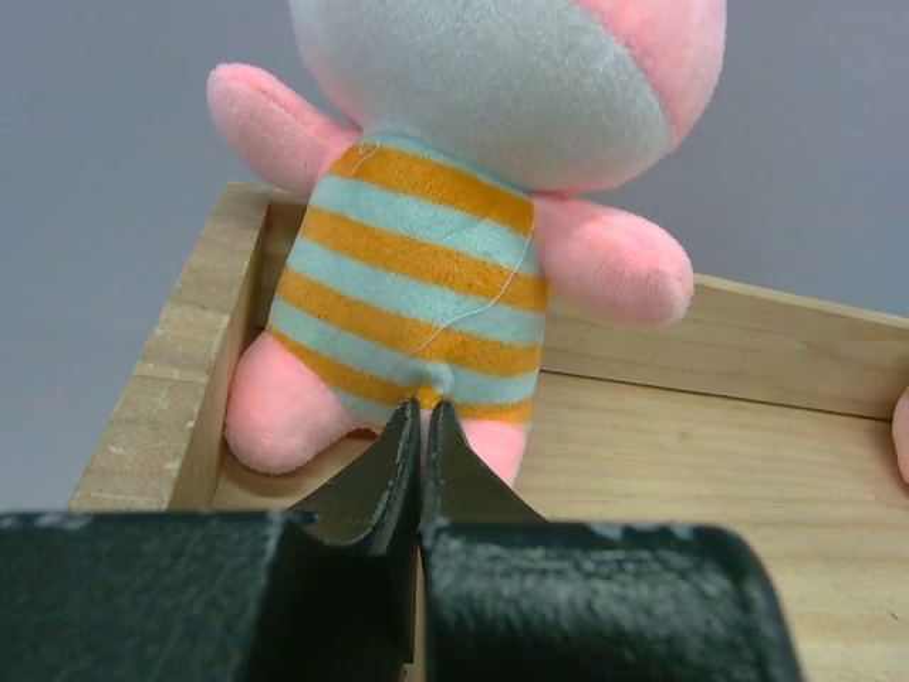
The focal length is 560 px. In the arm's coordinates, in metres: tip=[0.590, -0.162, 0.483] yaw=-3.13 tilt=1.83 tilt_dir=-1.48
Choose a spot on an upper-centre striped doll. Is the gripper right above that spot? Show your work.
Upper-centre striped doll: at (493, 110)
Where the gripper would land: (432, 411)
Gap right in the picture ≈ -0.007 m (measured in the arm's xy plane; from this camera angle, the point appears right of the landing spot)
Gap up in the picture ≈ 0.024 m
Picture right, in the arm's axes = (cos(yaw), sin(yaw)) = (cos(-3.13), sin(-3.13)) = (-1.000, -0.012)
Picture up, in the arm's axes = (-sin(yaw), cos(yaw)) = (0.012, -1.000)
Move = gap right * picture right + gap up * picture up = -0.007 * (-1.000, -0.012) + 0.024 * (0.012, -1.000) = (0.007, -0.024) m
New position = tip + move = (0.590, -0.162) + (0.007, -0.024) = (0.597, -0.186) m
Distance to move = sqrt(0.007^2 + (-0.024)^2) = 0.025 m
Lined up (within 0.02 m)? 0.025 >= 0.02, so no
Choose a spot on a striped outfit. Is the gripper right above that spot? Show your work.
Striped outfit: at (412, 240)
Where the gripper would land: (432, 411)
Gap right in the picture ≈ -0.017 m
Gap up in the picture ≈ 0.017 m
Picture right, in the arm's axes = (cos(yaw), sin(yaw)) = (cos(-3.13), sin(-3.13)) = (-1.000, -0.012)
Picture up, in the arm's axes = (-sin(yaw), cos(yaw)) = (0.012, -1.000)
Move = gap right * picture right + gap up * picture up = -0.017 * (-1.000, -0.012) + 0.017 * (0.012, -1.000) = (0.017, -0.017) m
New position = tip + move = (0.590, -0.162) + (0.017, -0.017) = (0.607, -0.179) m
Distance to move = sqrt(0.017^2 + (-0.017)^2) = 0.024 m
Lined up (within 0.02 m)? 0.024 >= 0.02, so no
